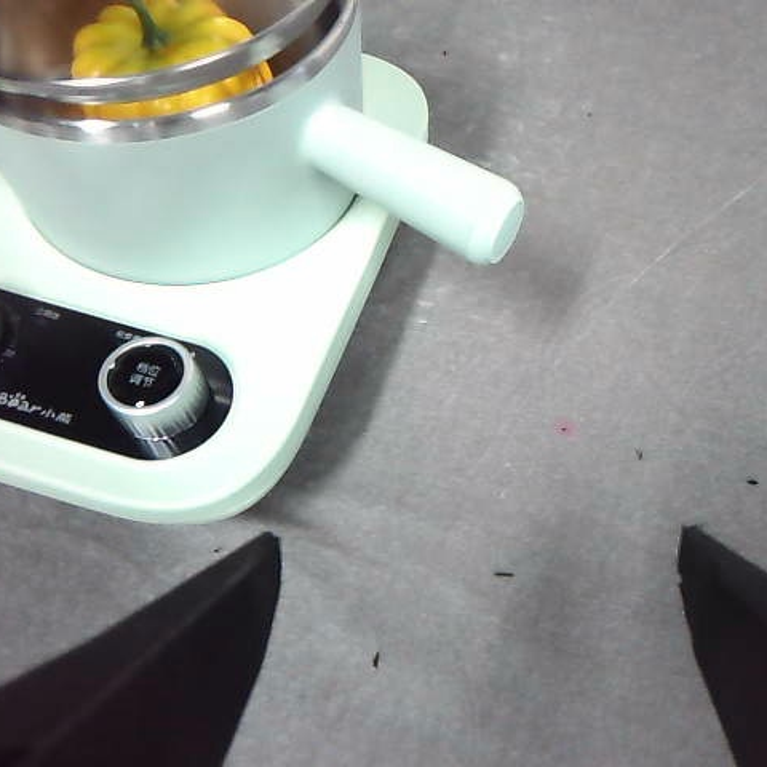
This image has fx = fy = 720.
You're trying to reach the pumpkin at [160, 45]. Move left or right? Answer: left
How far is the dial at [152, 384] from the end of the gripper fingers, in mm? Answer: ~181mm
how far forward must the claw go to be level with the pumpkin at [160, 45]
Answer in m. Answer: ~0.222m
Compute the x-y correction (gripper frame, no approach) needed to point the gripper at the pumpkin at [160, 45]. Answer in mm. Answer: 130mm left and 93mm up
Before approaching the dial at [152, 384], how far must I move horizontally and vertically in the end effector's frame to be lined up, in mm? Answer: 117mm left and 22mm down
